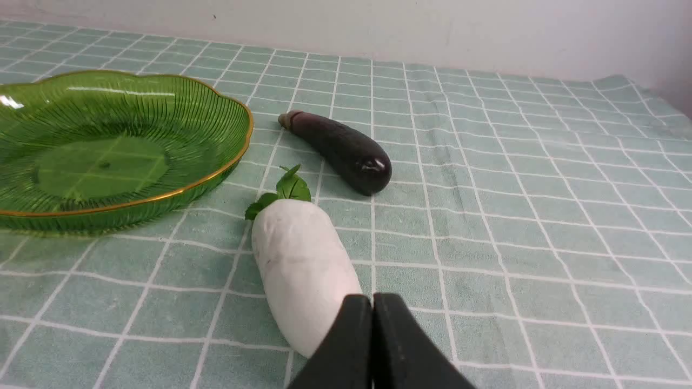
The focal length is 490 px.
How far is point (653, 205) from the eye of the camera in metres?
0.453

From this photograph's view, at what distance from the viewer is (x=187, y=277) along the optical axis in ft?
1.052

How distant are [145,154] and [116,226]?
0.398 feet

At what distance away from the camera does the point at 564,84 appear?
0.720m

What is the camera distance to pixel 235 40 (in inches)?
29.12

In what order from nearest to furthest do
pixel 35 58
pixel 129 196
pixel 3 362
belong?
pixel 3 362, pixel 129 196, pixel 35 58

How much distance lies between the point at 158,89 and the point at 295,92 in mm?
164

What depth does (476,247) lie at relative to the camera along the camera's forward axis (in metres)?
0.378

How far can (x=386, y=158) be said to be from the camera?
0.423 m

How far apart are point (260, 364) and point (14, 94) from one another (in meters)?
0.361

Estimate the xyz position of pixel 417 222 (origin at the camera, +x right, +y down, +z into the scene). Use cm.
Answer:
(5.0, 1.6, 39.9)

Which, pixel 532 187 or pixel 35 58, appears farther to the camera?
pixel 35 58

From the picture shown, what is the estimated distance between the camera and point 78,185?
1.292ft

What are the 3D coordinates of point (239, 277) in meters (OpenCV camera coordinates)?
(-0.078, 0.050, 0.326)

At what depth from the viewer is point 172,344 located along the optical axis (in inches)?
10.91

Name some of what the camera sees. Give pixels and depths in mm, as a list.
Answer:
- eggplant (340,149): 429 mm

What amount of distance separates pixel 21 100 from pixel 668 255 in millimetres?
571

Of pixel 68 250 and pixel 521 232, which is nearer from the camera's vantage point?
pixel 68 250
